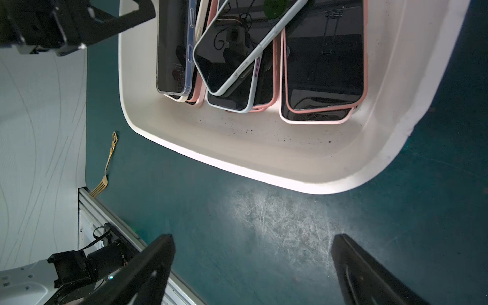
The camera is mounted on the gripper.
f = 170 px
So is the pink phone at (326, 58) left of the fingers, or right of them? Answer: Right
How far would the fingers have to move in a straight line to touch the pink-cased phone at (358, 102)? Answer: 0.15 m
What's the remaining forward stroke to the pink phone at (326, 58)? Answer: 0.12 m
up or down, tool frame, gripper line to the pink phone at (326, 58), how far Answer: 0.09 m up
